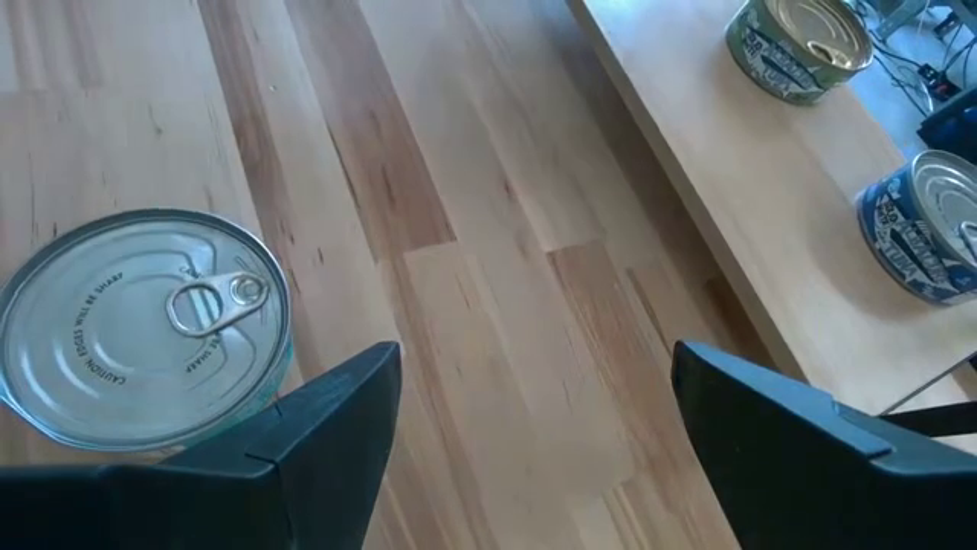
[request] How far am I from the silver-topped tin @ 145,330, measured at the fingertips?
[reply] Approx. 140 millimetres.
